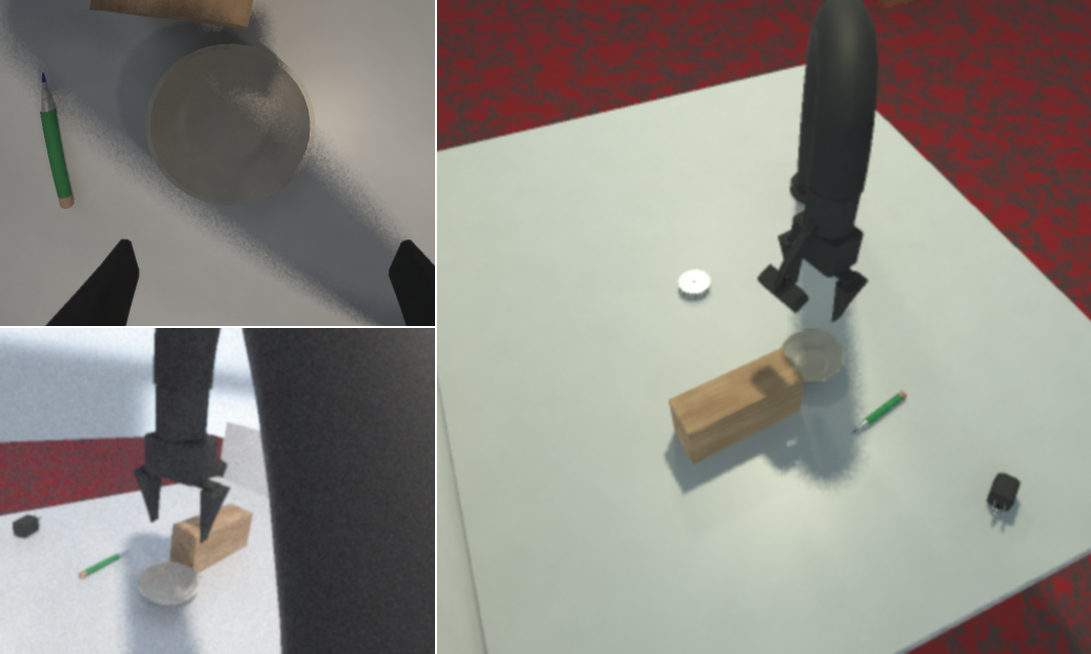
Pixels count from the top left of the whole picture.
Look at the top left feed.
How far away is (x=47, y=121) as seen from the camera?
0.624 feet

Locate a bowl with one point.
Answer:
(229, 124)

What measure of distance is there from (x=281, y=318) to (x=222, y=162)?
6.90 inches

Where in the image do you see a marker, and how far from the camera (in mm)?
(54, 147), 199 mm

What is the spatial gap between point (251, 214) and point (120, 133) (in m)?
0.109

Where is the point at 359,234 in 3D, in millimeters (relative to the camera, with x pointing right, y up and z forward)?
(114, -57, 226)

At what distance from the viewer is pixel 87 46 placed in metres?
0.180

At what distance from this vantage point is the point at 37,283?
10.82 inches

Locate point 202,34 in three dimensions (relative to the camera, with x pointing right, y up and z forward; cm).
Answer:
(-1.0, 7.7, 17.5)

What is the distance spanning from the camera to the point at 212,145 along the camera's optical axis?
0.199 m

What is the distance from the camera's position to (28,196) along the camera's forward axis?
0.230m

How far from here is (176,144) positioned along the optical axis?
0.193m

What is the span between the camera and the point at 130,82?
0.189 meters

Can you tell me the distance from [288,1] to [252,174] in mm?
110

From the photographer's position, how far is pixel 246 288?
25.4cm
